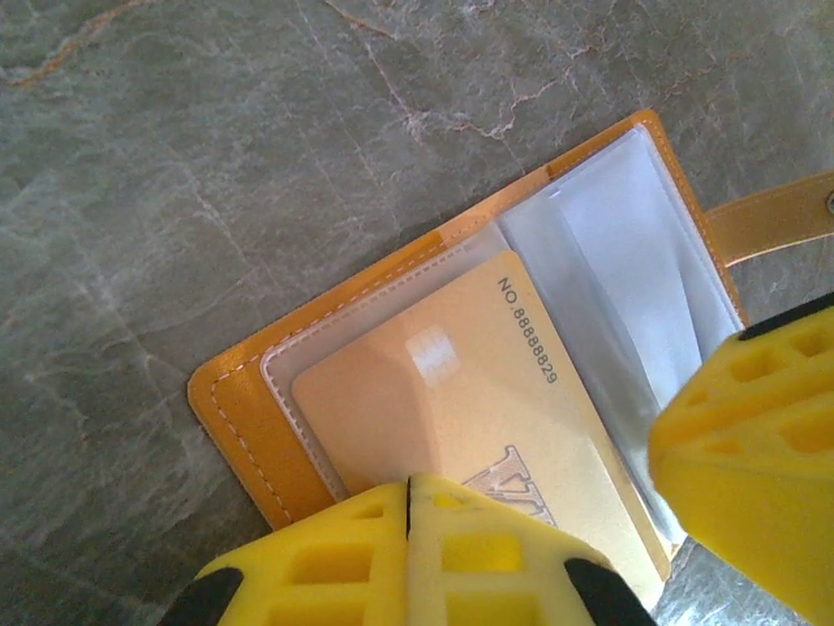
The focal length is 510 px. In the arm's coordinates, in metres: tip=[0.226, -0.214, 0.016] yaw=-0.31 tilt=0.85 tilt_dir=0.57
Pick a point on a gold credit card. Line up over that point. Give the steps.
Gold credit card: pixel (443, 404)
Where the gripper would land: (393, 497)
Offset right in the image ≈ 0.006 m
Offset up in the image ≈ 0.018 m
Image right, in the arm's axes = (cos(yaw), sin(yaw)) = (cos(-0.31), sin(-0.31)) = (0.952, -0.305)
Image up, in the arm's axes = (-sin(yaw), cos(yaw)) = (0.305, 0.952)
Move = offset right × image right + offset up × image up = 0.006 × (0.952, -0.305) + 0.018 × (0.305, 0.952) = (0.011, 0.015) m
New position = tip + move = (0.226, -0.214) + (0.011, 0.015) = (0.237, -0.199) m
Distance to move = √(0.011² + 0.015²) = 0.019 m
Lined up to begin with (within 0.02 m)? 0.019 < 0.02, so yes
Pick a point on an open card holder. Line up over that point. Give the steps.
Open card holder: pixel (241, 424)
Where the gripper would land: (393, 497)
Offset right in the image ≈ -0.030 m
Offset up in the image ≈ 0.015 m
Image right, in the arm's axes = (cos(yaw), sin(yaw)) = (cos(-0.31), sin(-0.31)) = (0.952, -0.305)
Image up, in the arm's axes = (-sin(yaw), cos(yaw)) = (0.305, 0.952)
Move = offset right × image right + offset up × image up = -0.030 × (0.952, -0.305) + 0.015 × (0.305, 0.952) = (-0.024, 0.023) m
New position = tip + move = (0.226, -0.214) + (-0.024, 0.023) = (0.202, -0.191) m
Distance to move = √((-0.024)² + 0.023²) = 0.033 m
Lined up to begin with (within 0.02 m)? 0.033 ≥ 0.02, so no
